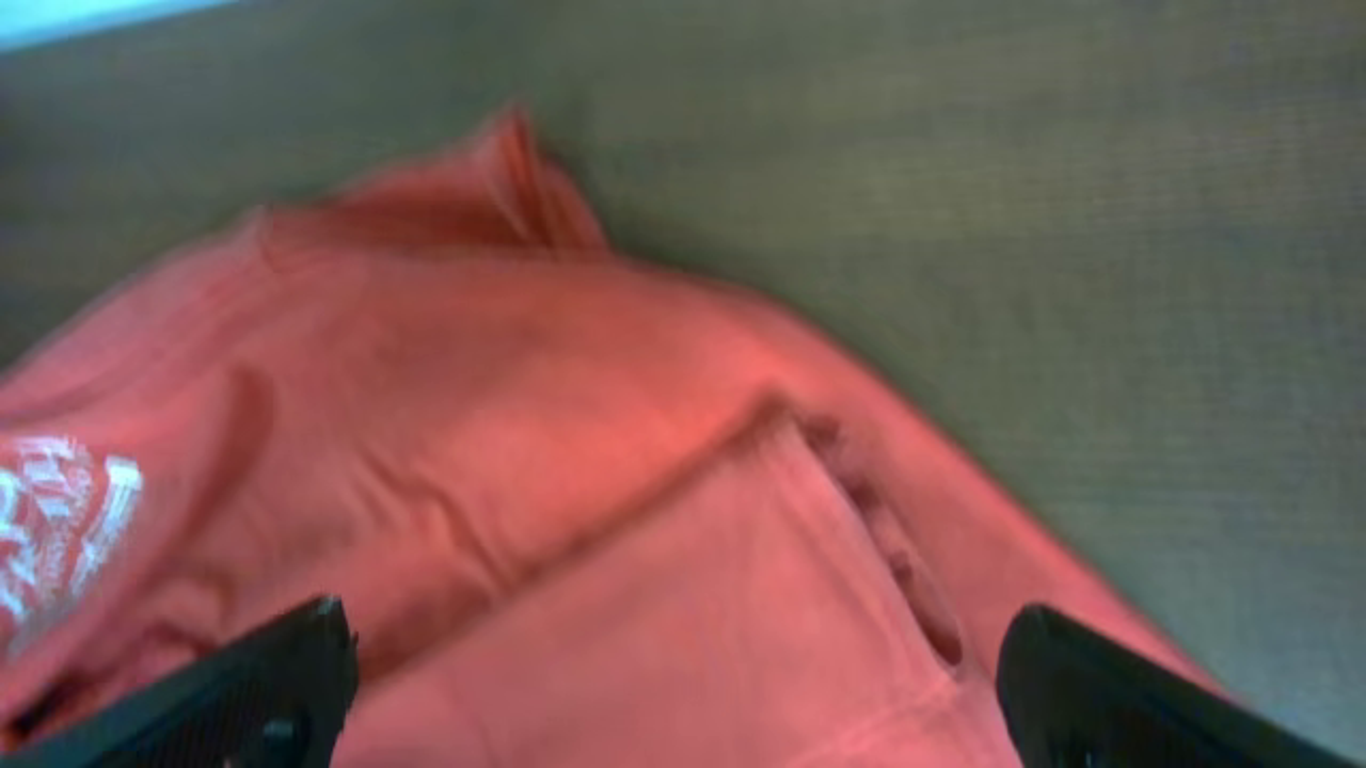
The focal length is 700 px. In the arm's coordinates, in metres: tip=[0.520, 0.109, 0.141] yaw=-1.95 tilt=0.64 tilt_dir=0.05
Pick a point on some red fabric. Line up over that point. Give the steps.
Red fabric: pixel (675, 564)
Where the gripper would land: (801, 548)
Gap right in the image ≈ -0.042 m
Gap up in the image ≈ -0.007 m
Image right, in the arm's axes = (cos(yaw), sin(yaw)) = (cos(-1.95), sin(-1.95)) = (-0.370, -0.929)
Image up, in the arm's axes = (-sin(yaw), cos(yaw)) = (0.929, -0.370)
Move = gap right × image right + gap up × image up = -0.042 × (-0.370, -0.929) + (-0.007) × (0.929, -0.370) = (0.009, 0.042) m
Target = tip + move = (0.520, 0.109) + (0.009, 0.042) = (0.529, 0.151) m
Length of the move = √(0.009² + 0.042²) = 0.043 m
Already lined up (within 0.02 m)? 0.043 ≥ 0.02, so no
